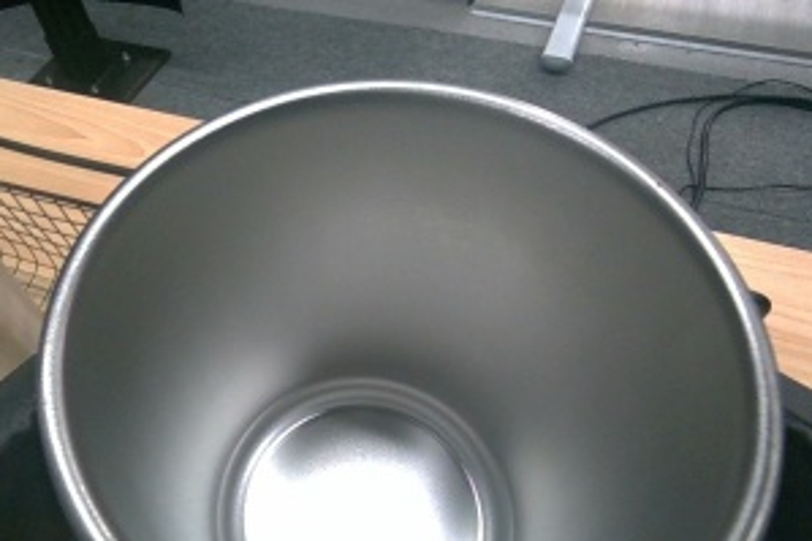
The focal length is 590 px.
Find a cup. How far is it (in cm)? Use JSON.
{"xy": [395, 368], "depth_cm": 11.4}
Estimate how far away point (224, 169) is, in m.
0.084
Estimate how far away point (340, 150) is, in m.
0.088
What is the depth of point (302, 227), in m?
0.094
